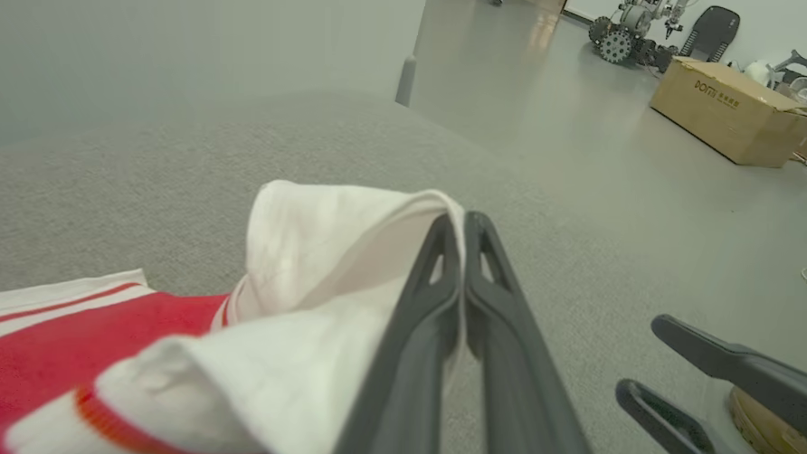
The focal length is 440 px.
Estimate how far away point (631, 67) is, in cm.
307.6
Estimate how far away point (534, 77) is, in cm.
230.8
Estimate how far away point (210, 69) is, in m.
0.704
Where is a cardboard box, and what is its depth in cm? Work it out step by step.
Location: (728, 111)
Edges: (663, 79), (796, 148)
Apparent size = √((796 - 663)² + (148 - 79)²) = 150 px
Physical size ≈ 74.3 cm
Distance from the camera = focal length · physical size / apparent size = 440 · 74.3 / 150 = 217.9 cm
